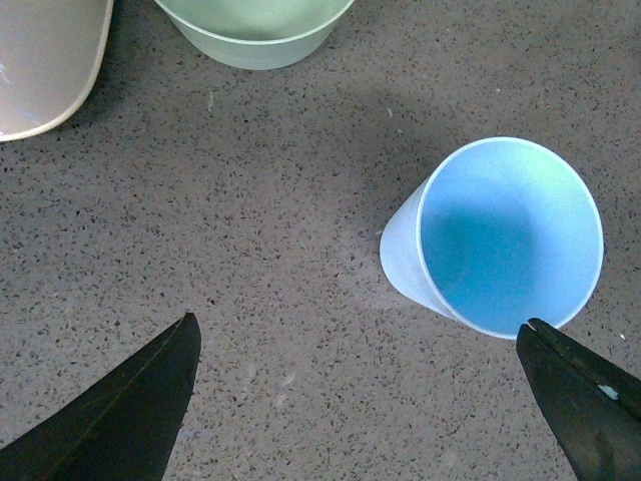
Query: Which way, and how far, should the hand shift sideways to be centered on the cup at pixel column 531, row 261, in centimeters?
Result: right: 8.6
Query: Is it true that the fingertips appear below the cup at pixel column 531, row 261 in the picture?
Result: yes
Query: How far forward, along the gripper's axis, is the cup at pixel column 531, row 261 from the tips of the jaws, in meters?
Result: 0.073
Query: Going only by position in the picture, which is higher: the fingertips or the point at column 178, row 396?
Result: the fingertips
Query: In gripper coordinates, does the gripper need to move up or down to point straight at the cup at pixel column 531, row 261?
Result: down
